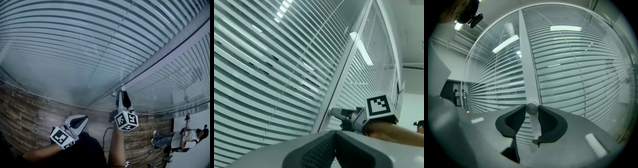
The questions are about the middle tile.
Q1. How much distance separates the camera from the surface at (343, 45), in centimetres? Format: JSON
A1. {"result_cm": 39.8}

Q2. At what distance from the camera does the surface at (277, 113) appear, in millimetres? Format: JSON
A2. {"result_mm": 244}

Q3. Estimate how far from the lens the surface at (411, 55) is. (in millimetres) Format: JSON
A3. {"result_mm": 1776}

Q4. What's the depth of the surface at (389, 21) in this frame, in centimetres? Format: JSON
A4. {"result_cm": 95.6}

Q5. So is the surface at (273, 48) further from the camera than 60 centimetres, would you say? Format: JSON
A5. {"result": false}

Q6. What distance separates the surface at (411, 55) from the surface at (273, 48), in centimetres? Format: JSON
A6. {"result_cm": 329.0}

